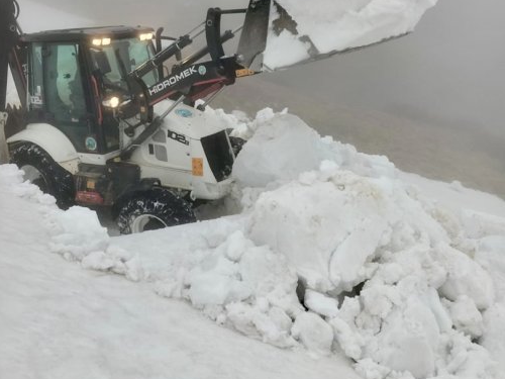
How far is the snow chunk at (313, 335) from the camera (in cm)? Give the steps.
Edge pixels: (313, 312), (313, 352)
True size ≈ 27.9 cm
Size in the image = 352 − 312 = 40 px
Focal length ≈ 470 px
Distance from the camera = focal length × true size / size in the image = 470 × 27.9 / 40 = 327.8 cm
